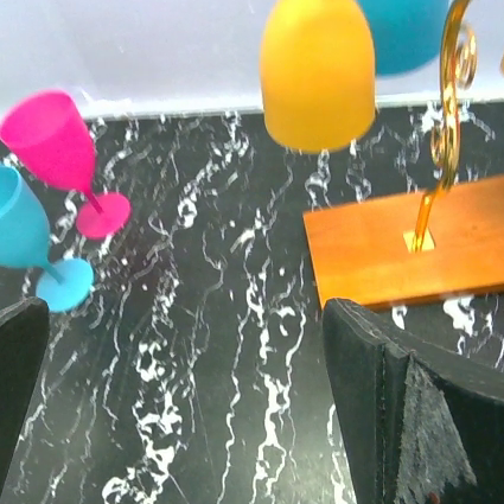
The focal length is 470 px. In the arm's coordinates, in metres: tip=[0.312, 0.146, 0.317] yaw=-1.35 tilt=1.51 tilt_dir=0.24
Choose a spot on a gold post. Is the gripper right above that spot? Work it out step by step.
Gold post: at (458, 53)
Where the gripper would land: (292, 478)
Error right in the image: about 0.161 m
Error up in the image: about 0.216 m
Image right, in the arm's axes = (cos(yaw), sin(yaw)) = (cos(-1.35), sin(-1.35)) = (0.219, -0.976)
Image up, in the arm's axes = (-sin(yaw), cos(yaw)) = (0.976, 0.219)
Move = error right * image right + error up * image up = 0.161 * (0.219, -0.976) + 0.216 * (0.976, 0.219) = (0.246, -0.110) m
New position = tip + move = (0.312, 0.146) + (0.246, -0.110) = (0.558, 0.036) m
Distance to move = sqrt(0.246^2 + (-0.110)^2) = 0.269 m
Lined up (within 0.02 m)? 0.269 >= 0.02, so no
